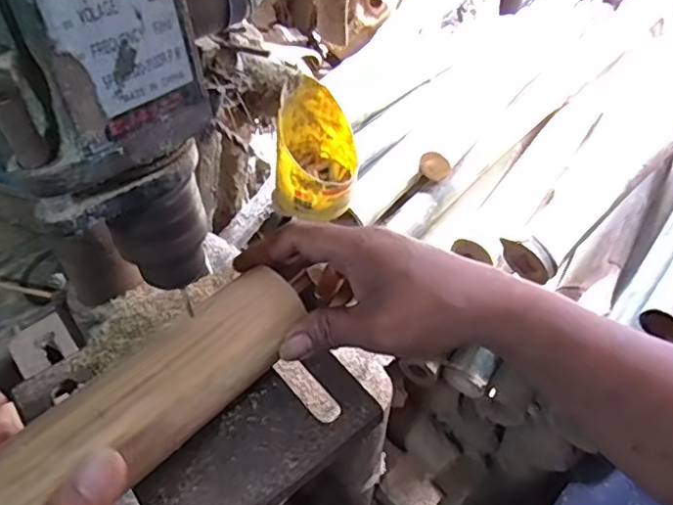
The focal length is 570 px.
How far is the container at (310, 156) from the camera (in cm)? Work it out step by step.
Endpoints: (314, 78), (307, 220)
True size ≈ 16.1 cm
Size in pixels = √((314 - 307)² + (220 - 78)²) = 142 px
Distance = focal length × true size / size in pixels = 570 × 16.1 / 142 = 64.6 cm
